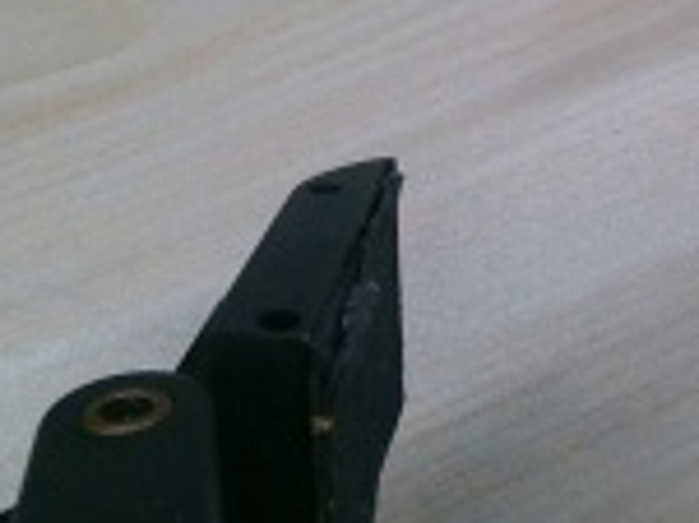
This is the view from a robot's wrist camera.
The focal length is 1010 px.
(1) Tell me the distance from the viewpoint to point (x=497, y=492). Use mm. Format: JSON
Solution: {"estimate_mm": 131}
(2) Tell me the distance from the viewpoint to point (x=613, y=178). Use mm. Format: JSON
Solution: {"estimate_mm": 152}
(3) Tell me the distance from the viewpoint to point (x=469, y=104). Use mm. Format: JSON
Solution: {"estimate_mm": 160}
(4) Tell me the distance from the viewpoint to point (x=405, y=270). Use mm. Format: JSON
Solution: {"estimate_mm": 147}
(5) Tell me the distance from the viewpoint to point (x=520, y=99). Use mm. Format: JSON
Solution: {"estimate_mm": 160}
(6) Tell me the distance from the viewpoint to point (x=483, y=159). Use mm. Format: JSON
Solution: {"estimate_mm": 155}
